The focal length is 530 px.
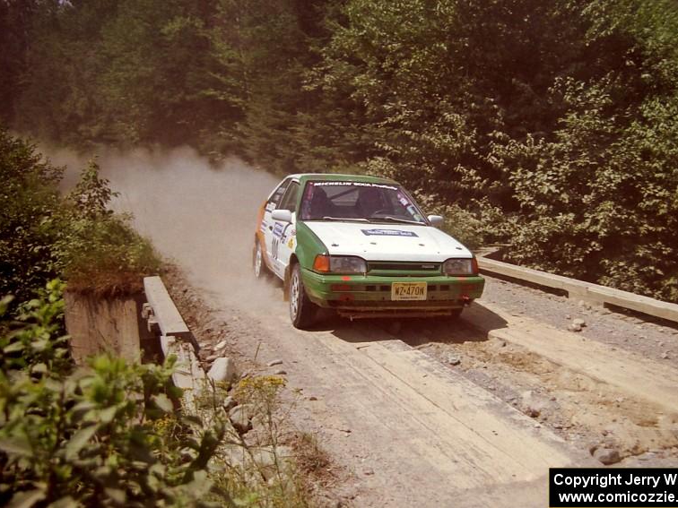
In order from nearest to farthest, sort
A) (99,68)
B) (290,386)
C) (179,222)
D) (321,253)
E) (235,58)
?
(290,386) → (321,253) → (179,222) → (235,58) → (99,68)

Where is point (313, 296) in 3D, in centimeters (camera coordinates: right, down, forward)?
(-26, 43, 541)

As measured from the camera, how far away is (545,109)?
11382 mm

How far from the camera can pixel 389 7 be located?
41.7 feet

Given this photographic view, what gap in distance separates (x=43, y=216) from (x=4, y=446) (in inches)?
303

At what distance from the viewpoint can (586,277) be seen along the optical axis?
10291 millimetres

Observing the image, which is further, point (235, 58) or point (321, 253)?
point (235, 58)

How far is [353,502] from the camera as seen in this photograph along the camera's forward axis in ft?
9.29

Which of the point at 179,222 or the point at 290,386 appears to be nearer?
the point at 290,386

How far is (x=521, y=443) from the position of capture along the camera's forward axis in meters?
3.36

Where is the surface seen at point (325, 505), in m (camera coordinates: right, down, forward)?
(-0.07, 1.30, 2.75)

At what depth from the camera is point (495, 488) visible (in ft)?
9.61

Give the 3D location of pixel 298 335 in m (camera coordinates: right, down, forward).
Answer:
(-0.44, 0.87, 5.70)

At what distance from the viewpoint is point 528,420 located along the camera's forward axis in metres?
3.65

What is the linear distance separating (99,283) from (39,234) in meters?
1.96

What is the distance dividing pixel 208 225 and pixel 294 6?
10002mm

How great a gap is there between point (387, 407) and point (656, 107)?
30.1ft

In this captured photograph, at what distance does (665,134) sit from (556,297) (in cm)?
454

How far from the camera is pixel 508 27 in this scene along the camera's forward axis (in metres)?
11.8

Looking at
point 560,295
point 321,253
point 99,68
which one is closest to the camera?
point 321,253

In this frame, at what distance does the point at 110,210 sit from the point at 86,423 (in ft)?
24.1

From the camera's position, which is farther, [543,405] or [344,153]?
[344,153]

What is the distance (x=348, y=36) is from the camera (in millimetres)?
14566
